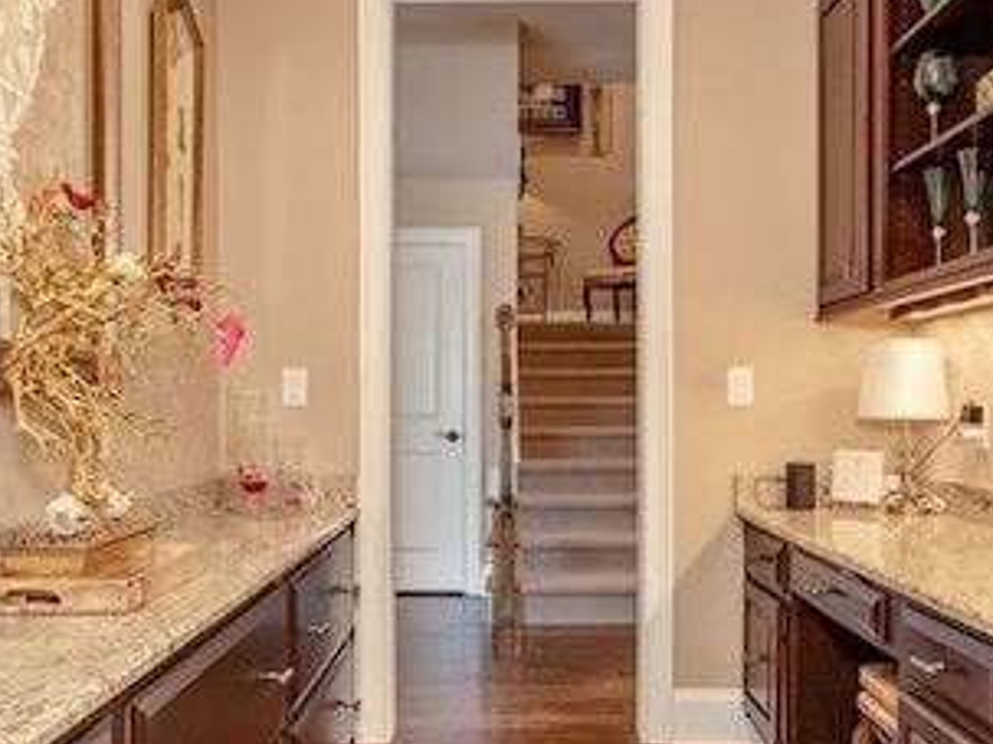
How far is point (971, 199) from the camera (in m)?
2.589
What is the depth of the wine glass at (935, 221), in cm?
283.4
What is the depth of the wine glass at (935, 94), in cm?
277.9
